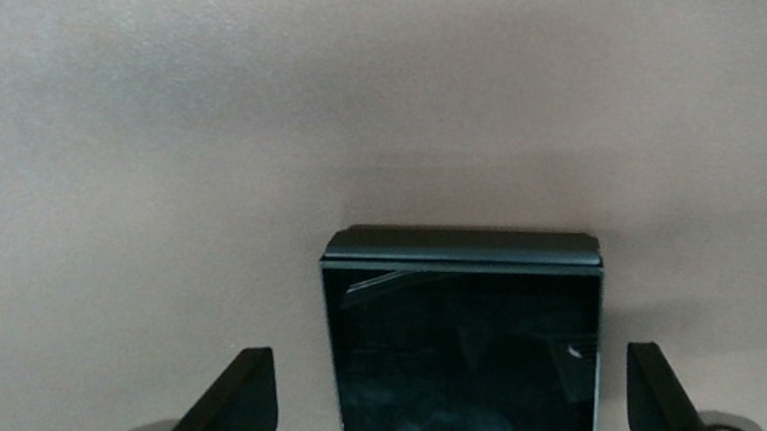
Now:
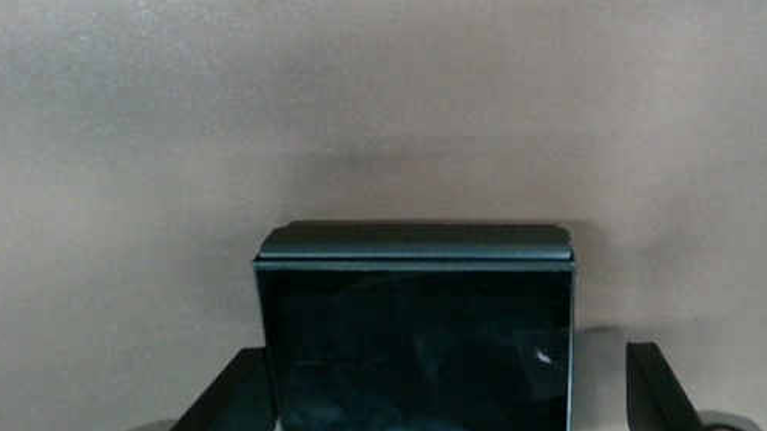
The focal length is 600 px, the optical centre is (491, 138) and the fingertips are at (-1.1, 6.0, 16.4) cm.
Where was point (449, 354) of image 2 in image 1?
[490, 347]
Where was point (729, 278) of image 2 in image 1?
[742, 271]
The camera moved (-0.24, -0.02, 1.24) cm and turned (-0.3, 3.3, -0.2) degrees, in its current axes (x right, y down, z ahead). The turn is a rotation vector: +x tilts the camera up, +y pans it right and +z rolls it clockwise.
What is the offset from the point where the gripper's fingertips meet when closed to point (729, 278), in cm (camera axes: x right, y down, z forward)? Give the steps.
Same point in image 1: (742, 271)
Lens distortion: small
With the camera's turn undone = (742, 271) rotated by (0.3, -3.3, 0.2) degrees = (702, 266)
Parallax in x = 702 - 729 = -27 px
Pixels from centre = 702 - 491 = 211 px
Depth = (focal length · move right - pixels from centre · move ahead) / parallax = (600 · (-0.24) - 211 · 1.24) / (-27) = (-144 - 261.64) / (-27) = -405.64 / (-27) = 15.0 cm
Right of the camera = (x - centre x) · depth / focal length = (729 - 491) · 15.0 / 600 = 6.0 cm
Down from the camera = (y - centre y) · depth / focal length = (278 - 138) · 15.0 / 600 = 3.5 cm
From the fingertips = (right, down, depth) - fingertips = (6.0, 3.5, 15.0) - (-1.1, 6.0, 16.4) = (7.1, -2.5, -1.4) cm
Between the fingers? no
